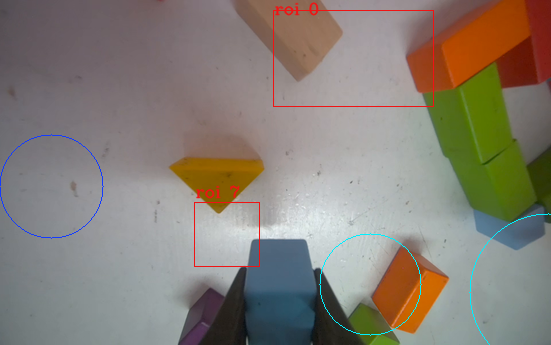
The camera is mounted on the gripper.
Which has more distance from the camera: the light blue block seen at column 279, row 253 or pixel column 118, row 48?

pixel column 118, row 48

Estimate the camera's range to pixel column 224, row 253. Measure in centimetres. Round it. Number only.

16

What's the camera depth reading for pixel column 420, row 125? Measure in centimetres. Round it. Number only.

16

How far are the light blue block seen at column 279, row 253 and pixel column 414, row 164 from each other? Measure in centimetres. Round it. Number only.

14

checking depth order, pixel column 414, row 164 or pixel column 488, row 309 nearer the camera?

pixel column 414, row 164

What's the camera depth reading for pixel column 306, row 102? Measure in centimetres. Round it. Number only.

14

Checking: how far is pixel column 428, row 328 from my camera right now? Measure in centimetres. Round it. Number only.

21

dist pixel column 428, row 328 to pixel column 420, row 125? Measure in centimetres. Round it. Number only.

21

